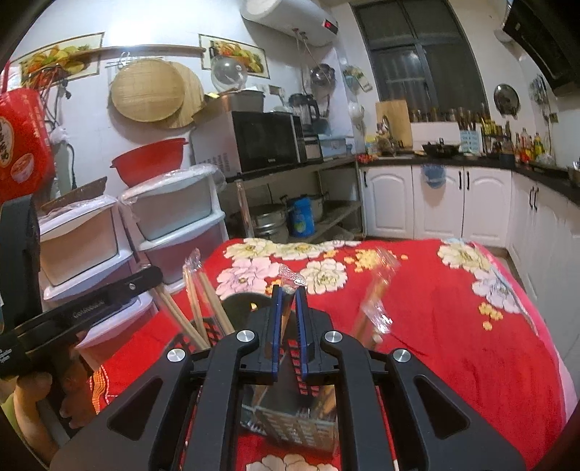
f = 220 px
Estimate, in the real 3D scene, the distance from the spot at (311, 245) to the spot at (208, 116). around 706 millimetres
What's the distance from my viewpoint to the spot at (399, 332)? around 270 millimetres
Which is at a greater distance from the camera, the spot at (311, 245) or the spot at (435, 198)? the spot at (435, 198)
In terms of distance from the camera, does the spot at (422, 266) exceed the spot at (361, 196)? nope
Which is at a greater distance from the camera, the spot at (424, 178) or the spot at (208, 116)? the spot at (424, 178)
